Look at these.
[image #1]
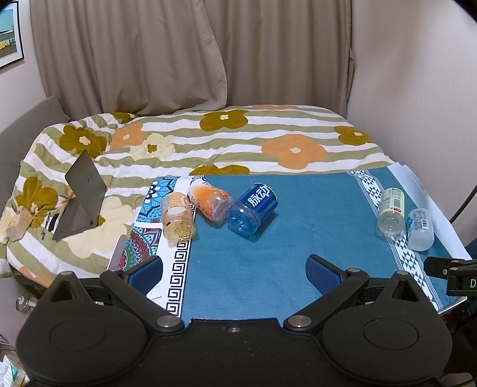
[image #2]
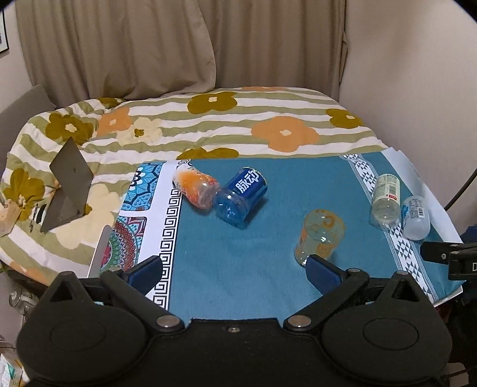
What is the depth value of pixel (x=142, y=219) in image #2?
About 402 millimeters.
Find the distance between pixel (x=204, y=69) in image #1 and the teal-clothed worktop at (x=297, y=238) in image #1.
About 1231 millimeters.
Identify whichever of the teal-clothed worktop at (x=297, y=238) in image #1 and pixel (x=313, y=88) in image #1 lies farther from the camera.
Pixel (x=313, y=88) in image #1.
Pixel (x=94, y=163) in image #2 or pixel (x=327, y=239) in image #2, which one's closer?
Pixel (x=327, y=239) in image #2.
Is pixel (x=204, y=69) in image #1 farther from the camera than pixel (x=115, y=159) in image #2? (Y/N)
Y.
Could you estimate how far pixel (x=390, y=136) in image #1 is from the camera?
About 980 millimeters.
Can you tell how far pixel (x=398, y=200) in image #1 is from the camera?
About 360 millimeters.
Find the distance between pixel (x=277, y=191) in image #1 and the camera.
About 493 millimeters.
